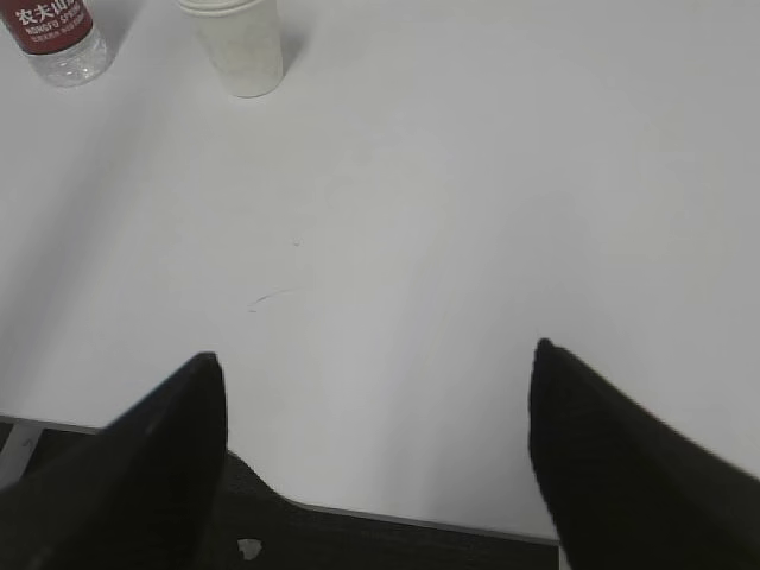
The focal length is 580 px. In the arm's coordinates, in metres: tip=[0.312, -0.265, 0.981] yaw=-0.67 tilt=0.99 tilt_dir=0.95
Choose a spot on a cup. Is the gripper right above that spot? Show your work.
Cup: at (240, 49)
Spot straight below the gripper: (403, 539)
Offset right in the picture ≈ -0.111 m
Offset up in the picture ≈ 0.336 m
Picture right, in the arm's axes = (cos(yaw), sin(yaw)) = (cos(-0.67), sin(-0.67)) = (0.784, -0.621)
Picture up, in the arm's axes = (-sin(yaw), cos(yaw)) = (0.621, 0.784)
Move = offset right × picture right + offset up × picture up = -0.111 × (0.784, -0.621) + 0.336 × (0.621, 0.784) = (0.122, 0.332) m
Target = tip + move = (0.312, -0.265) + (0.122, 0.332) = (0.434, 0.067) m
Distance to move = √(0.122² + 0.332²) = 0.354 m
Lined up (within 0.02 m)? 0.354 ≥ 0.02, so no
